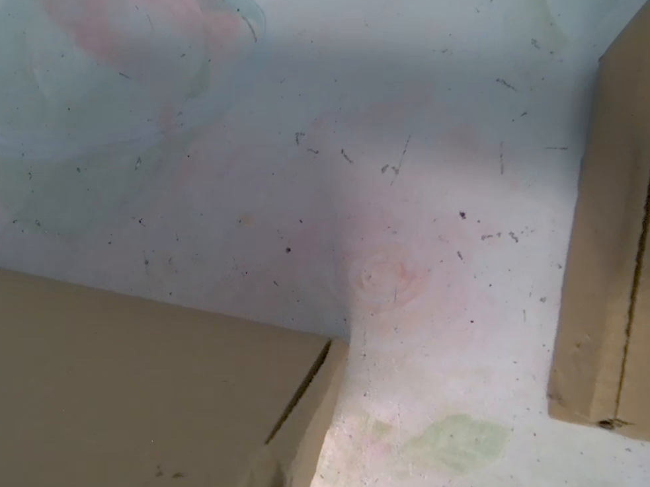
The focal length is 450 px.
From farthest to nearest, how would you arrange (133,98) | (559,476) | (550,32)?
(133,98) > (550,32) > (559,476)

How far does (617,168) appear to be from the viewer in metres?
0.226

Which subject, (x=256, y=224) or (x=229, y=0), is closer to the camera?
(x=256, y=224)

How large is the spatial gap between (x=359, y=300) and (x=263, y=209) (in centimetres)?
7.7

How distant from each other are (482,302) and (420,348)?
39 millimetres

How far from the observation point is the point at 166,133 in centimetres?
29.3

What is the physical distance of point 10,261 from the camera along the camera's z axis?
11.59 inches

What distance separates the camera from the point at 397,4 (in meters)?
0.287

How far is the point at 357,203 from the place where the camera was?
27.5 centimetres

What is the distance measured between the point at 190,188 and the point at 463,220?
16.2 cm

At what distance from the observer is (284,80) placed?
0.289m

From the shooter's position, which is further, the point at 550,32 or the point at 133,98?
the point at 133,98

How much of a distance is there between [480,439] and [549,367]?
0.049 metres

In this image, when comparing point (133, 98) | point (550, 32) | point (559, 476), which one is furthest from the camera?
point (133, 98)

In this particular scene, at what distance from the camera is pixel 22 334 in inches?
7.14

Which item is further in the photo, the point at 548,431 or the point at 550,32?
the point at 550,32

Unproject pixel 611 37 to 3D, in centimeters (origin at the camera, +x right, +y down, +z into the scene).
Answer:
(13.6, -9.2, 27.4)

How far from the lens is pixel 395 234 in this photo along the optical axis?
27.1 cm

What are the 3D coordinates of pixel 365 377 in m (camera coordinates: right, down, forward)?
(0.022, 0.073, 0.262)

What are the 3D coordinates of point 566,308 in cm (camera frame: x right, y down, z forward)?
(11.4, 3.2, 24.9)

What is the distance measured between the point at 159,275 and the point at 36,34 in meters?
0.199

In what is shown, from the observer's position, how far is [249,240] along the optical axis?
27.8 cm

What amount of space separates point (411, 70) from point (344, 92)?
0.037 metres
